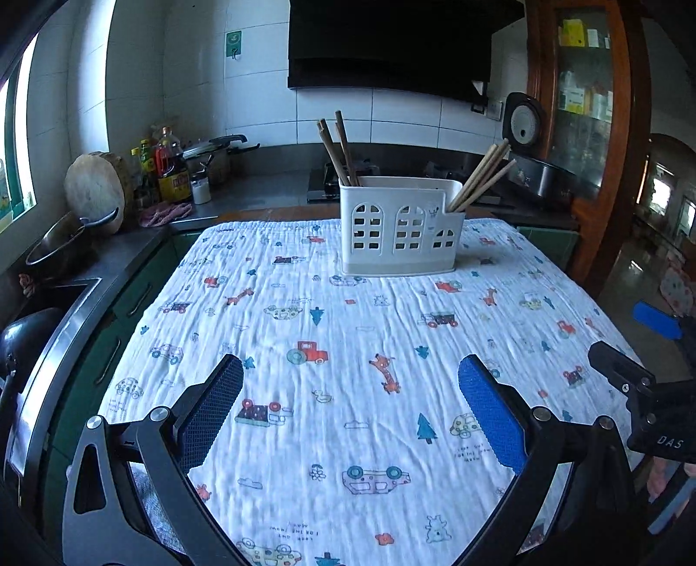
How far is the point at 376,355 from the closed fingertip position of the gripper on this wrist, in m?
0.171

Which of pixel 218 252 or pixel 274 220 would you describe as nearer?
pixel 218 252

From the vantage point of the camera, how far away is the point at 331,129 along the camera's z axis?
104.6 centimetres

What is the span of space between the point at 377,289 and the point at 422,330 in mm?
99

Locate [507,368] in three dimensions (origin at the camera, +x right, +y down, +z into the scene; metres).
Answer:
(0.184, 0.102, 0.266)

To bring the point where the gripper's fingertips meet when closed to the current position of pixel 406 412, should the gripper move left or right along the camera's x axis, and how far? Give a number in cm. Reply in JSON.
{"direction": "right", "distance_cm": 5.4}

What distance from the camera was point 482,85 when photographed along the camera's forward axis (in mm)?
890

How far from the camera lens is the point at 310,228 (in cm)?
56.1

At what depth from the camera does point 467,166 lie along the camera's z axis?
1.168m

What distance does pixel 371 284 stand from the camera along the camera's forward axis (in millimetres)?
404

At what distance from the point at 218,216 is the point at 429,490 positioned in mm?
768

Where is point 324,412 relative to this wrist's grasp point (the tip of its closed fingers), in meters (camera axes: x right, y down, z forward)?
(-0.025, 0.089, 0.102)

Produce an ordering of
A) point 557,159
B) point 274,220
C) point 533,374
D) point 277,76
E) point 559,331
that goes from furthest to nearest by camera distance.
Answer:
point 557,159
point 277,76
point 274,220
point 559,331
point 533,374

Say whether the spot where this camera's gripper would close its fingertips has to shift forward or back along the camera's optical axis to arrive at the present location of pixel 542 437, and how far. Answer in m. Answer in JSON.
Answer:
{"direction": "back", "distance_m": 0.078}

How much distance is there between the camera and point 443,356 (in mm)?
287

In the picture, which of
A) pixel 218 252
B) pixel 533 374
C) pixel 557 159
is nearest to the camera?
pixel 533 374

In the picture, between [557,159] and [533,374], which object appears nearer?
[533,374]

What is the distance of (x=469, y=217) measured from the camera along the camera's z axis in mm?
659

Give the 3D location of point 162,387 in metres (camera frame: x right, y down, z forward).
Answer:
(-0.212, 0.120, 0.231)

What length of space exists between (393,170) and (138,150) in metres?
1.049

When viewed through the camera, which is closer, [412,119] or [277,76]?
[277,76]

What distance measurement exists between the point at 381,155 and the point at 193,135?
2.924 ft

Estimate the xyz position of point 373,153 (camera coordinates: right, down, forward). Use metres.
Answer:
(0.103, -0.575, 1.106)

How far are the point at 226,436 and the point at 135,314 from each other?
0.518 metres

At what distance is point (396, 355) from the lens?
29.1 cm

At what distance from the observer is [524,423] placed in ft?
0.199

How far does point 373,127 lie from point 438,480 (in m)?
1.235
